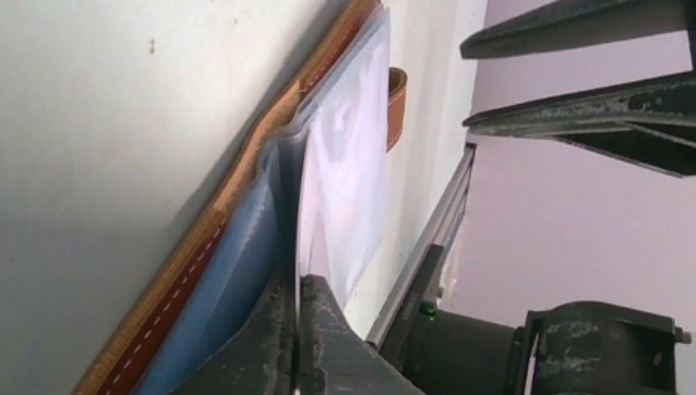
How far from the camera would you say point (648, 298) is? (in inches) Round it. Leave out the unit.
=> 27
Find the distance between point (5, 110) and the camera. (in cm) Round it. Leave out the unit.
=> 7
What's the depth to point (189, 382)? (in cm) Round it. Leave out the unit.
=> 9
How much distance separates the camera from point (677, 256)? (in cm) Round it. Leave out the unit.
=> 66
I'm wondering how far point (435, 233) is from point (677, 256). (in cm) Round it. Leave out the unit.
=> 31
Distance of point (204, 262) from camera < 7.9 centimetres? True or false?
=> false
